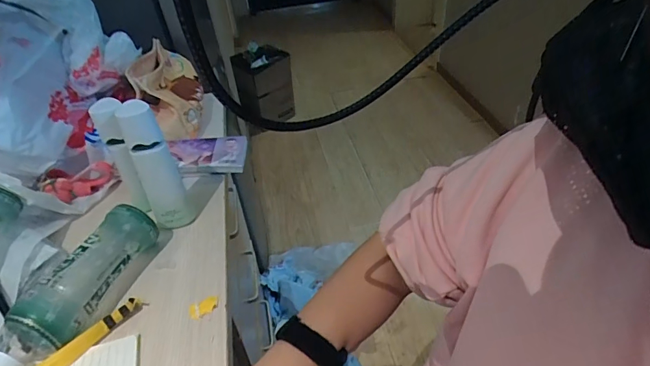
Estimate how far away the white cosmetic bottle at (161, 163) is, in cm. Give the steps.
Opposite edges: (129, 100), (180, 227)
True size: about 16.9 cm
Size in pixels = sqrt((180 - 129)^2 + (227 - 100)^2) = 137 px
Focal length: about 410 px
Distance = focal length * true size / size in pixels = 410 * 16.9 / 137 = 50.6 cm
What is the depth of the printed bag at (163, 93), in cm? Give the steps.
Opposite edges: (140, 56), (197, 136)
True size: about 16.9 cm
Size in pixels = sqrt((197 - 140)^2 + (136 - 56)^2) = 98 px
Distance = focal length * true size / size in pixels = 410 * 16.9 / 98 = 70.7 cm
